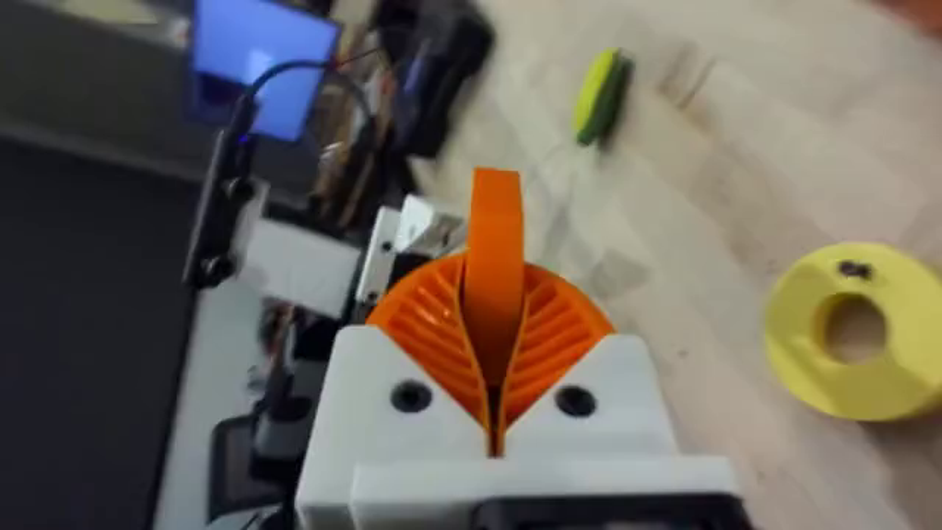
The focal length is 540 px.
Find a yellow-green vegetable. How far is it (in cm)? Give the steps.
Location: (602, 92)
Opposite edges: (588, 145), (615, 49)
Span in pixels = √((615 - 588)² + (145 - 49)²) = 100 px
Real span ≈ 9.0 cm
Distance = focal length · real span / span in pixels = 540 · 9.0 / 100 = 48.6 cm
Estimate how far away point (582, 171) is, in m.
0.524
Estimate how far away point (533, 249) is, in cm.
56.8
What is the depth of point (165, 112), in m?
3.042
